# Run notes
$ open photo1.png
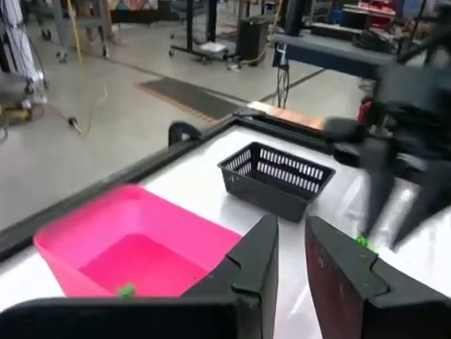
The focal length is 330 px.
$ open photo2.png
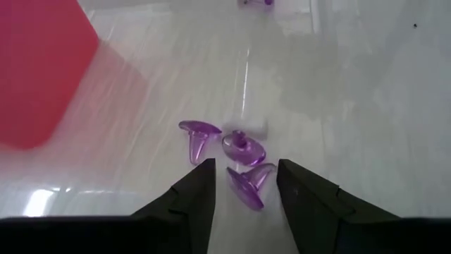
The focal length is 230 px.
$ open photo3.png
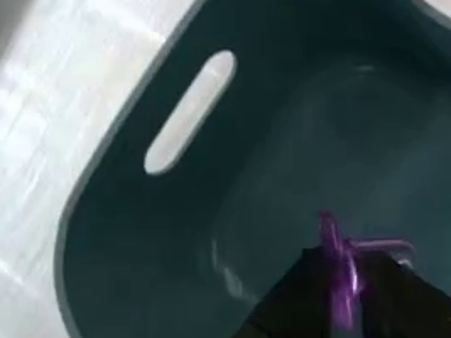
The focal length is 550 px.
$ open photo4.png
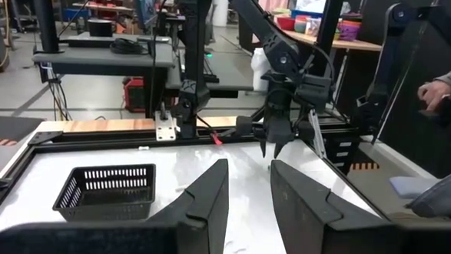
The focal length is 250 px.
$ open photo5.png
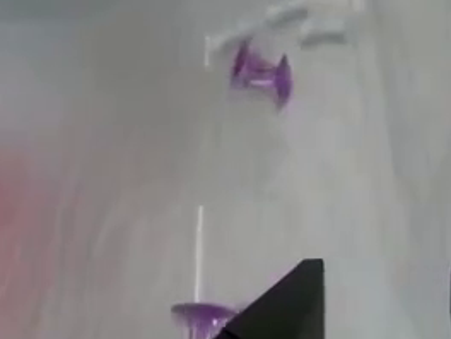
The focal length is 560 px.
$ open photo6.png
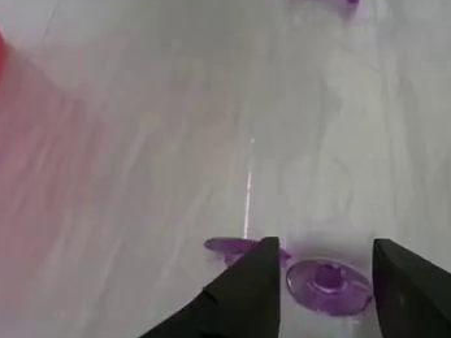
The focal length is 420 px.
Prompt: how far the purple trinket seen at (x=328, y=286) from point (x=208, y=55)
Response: 0.3 ft.

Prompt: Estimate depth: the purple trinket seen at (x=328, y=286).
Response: 0.4 ft.

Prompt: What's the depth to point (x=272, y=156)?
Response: 0.5 ft.

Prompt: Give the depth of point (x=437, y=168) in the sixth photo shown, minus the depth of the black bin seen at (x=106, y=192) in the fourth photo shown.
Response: -1.2 ft.

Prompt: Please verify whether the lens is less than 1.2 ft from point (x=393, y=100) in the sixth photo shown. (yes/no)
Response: Yes.

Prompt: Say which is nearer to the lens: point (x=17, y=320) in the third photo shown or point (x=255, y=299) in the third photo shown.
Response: Point (x=255, y=299) in the third photo shown.

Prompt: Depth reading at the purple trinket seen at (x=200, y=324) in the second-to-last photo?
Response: 0.7 ft.

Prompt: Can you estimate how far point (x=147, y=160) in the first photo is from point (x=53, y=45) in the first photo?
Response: 15.3 ft.

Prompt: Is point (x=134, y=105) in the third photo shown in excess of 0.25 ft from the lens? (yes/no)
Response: Yes.

